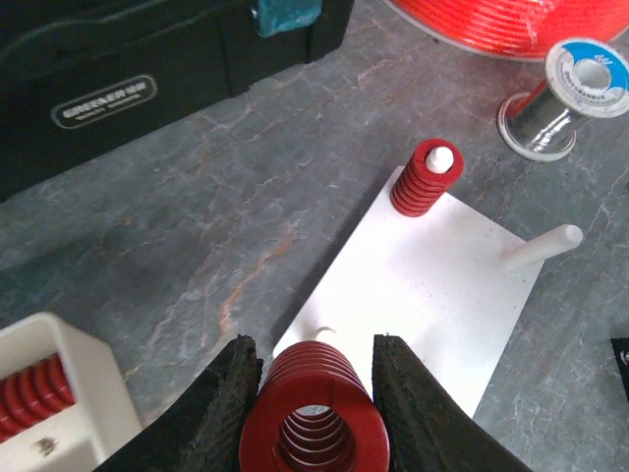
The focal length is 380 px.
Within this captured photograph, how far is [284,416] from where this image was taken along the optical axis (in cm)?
7.5

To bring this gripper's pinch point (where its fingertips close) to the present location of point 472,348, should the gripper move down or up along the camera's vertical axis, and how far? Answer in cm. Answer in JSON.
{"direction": "down", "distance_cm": 3.4}

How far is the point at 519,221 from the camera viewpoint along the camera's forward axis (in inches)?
11.27

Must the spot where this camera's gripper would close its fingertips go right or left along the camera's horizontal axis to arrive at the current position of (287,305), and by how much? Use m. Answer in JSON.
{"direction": "left", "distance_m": 0.022}

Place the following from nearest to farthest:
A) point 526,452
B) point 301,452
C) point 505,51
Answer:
point 301,452 < point 526,452 < point 505,51

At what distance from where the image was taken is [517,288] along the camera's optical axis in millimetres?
254

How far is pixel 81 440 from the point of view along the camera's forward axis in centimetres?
21.7

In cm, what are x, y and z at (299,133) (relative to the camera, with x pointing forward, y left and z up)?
(29.4, 1.6, 8.2)

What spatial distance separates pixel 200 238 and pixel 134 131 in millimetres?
93

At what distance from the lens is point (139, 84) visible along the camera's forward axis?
0.236 meters

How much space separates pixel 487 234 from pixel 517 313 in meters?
0.056

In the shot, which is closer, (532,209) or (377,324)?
(377,324)

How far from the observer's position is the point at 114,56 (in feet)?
0.677

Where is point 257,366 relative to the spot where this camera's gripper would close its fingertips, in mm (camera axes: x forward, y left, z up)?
(-8, 15, 5)

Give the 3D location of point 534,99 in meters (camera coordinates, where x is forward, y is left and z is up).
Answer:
(0.283, -0.160, 0.105)

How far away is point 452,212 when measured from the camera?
10.55 inches

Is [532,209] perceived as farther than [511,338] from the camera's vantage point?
Yes

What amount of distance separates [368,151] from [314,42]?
0.312 ft

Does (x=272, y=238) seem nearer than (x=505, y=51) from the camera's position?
Yes

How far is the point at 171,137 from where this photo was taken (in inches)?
11.20

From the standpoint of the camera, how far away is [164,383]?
0.232m

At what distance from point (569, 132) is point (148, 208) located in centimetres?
31.3

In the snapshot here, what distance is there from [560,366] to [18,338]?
31.4 cm

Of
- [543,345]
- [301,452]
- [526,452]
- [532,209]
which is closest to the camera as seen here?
[301,452]

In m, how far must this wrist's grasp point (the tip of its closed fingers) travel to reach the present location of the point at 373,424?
0.022

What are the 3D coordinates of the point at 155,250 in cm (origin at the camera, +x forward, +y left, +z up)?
(25.7, 11.1, -0.7)

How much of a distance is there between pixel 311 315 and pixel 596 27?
0.340 meters
